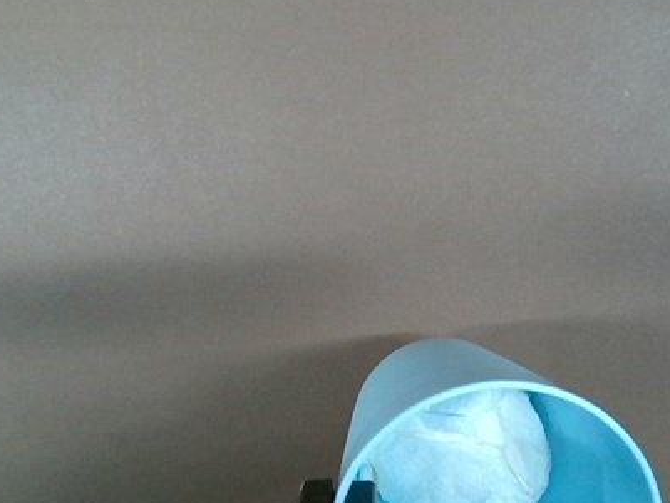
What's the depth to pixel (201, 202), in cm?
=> 25.4 cm.
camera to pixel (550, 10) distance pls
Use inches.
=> 9.0 in.
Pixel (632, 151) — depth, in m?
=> 0.230 m.
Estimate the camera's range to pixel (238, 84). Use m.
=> 0.247 m.
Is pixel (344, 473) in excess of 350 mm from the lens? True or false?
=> False.
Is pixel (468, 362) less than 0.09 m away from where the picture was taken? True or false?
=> False.
